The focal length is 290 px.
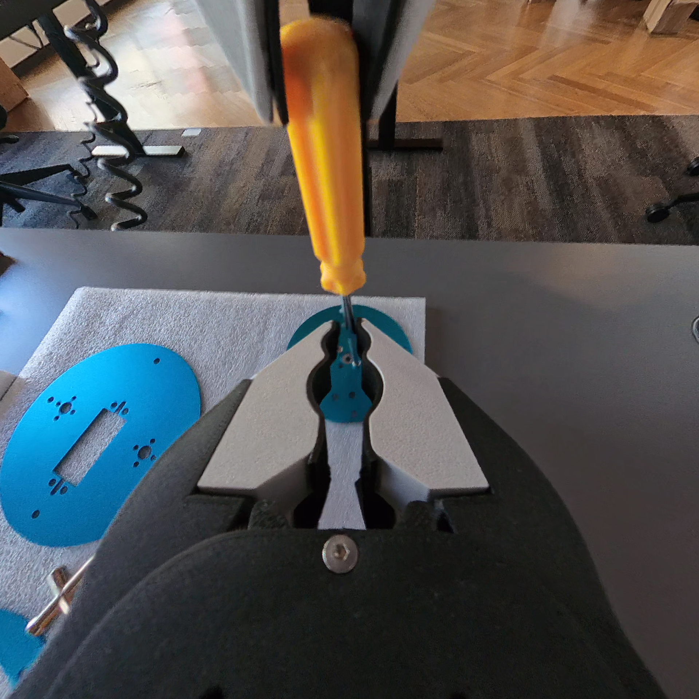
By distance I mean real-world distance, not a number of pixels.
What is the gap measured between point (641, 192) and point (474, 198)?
2.202ft

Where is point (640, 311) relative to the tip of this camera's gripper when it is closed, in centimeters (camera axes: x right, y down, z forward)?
(18.6, -1.0, 3.4)

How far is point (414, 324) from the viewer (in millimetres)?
194

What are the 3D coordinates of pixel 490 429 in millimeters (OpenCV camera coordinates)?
(37, 21, 78)

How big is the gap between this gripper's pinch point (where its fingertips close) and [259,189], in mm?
1588

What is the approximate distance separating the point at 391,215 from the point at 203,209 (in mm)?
906

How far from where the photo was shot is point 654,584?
0.413 feet

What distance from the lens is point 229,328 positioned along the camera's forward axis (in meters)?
0.21

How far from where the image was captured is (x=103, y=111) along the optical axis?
147.7cm

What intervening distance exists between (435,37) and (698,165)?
1.96 metres

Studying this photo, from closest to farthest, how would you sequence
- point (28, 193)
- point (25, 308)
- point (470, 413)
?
point (470, 413), point (25, 308), point (28, 193)

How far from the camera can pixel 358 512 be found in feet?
0.48

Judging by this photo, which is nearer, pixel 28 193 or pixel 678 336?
pixel 678 336

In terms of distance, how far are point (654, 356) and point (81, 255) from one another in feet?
1.45

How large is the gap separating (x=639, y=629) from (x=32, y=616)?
271 millimetres

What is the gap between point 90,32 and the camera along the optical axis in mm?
341

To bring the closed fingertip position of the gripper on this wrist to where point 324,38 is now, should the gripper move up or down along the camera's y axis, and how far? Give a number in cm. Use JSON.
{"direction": "up", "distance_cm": 4.1}

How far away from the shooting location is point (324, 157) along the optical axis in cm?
6.7

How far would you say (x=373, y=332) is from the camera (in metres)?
0.12

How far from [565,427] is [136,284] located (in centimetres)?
31.9

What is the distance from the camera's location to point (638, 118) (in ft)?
4.81

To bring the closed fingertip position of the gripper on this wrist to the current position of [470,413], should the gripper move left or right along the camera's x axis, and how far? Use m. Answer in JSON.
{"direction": "right", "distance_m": 0.035}

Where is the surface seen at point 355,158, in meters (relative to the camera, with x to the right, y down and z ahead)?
(0.001, -0.045, 0.070)

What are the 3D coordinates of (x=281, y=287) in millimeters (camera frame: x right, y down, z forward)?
(-52, -48, 225)

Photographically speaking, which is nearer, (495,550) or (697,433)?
(495,550)

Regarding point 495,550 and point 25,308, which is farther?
point 25,308

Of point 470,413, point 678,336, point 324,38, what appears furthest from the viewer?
point 678,336
